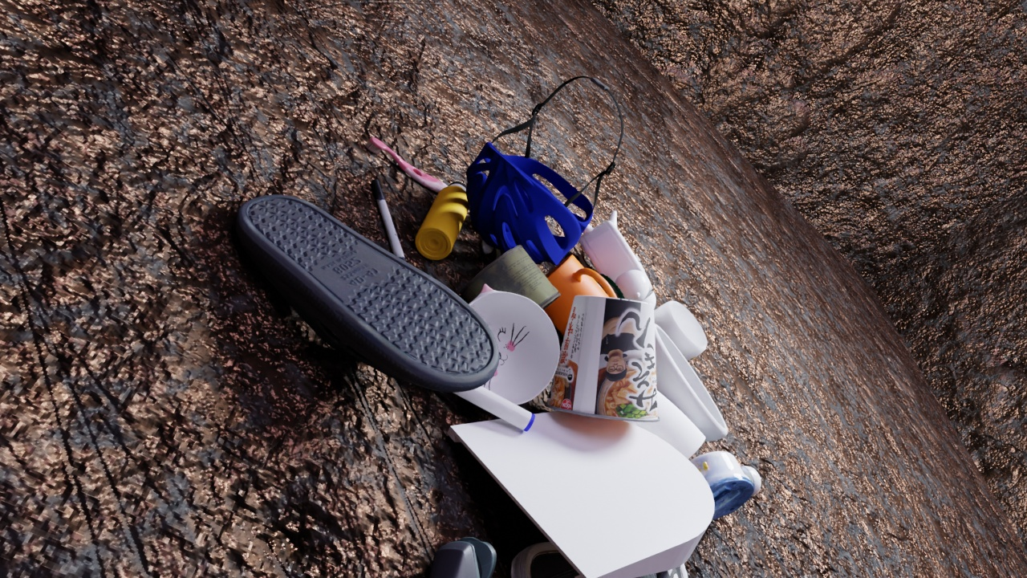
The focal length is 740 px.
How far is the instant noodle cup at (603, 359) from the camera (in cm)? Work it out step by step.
Opposite edges: (600, 296), (600, 418)
Real span ≈ 13.1 cm
Span in the image = 418 - 296 = 122 px
Depth = focal length * real span / span in the image = 740 * 13.1 / 122 = 79.5 cm
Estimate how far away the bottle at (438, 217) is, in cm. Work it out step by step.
Opposite edges: (462, 185), (426, 258)
Real span ≈ 9.8 cm
Span in the image = sqrt((462 - 426)^2 + (258 - 185)^2) = 81 px
Depth = focal length * real span / span in the image = 740 * 9.8 / 81 = 89.5 cm
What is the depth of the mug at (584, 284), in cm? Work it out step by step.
Opposite edges: (546, 313), (601, 274)
Real span ≈ 8.5 cm
Span in the image = sqrt((601 - 546)^2 + (313 - 274)^2) = 67 px
Depth = focal length * real span / span in the image = 740 * 8.5 / 67 = 93.9 cm
